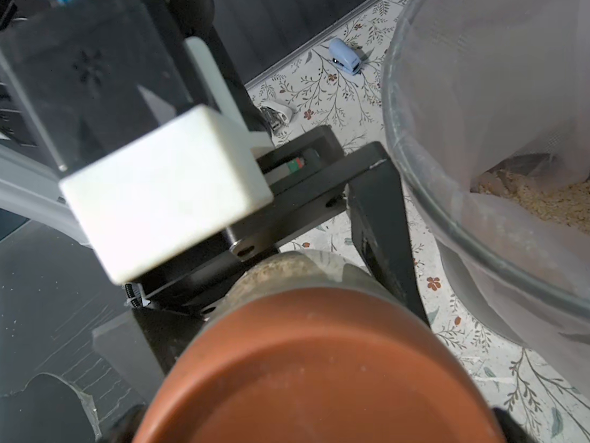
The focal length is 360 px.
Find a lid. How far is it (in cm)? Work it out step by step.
Location: (319, 434)
Endpoints: (144, 420), (493, 418)
Size in the image = √((493 − 144)² + (420 − 418)²) = 349 px
Actual size ≈ 6.2 cm
Depth = focal length × actual size / size in the image = 360 × 6.2 / 349 = 6.4 cm
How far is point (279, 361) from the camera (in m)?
0.063
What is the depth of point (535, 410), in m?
0.362
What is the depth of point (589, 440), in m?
0.341
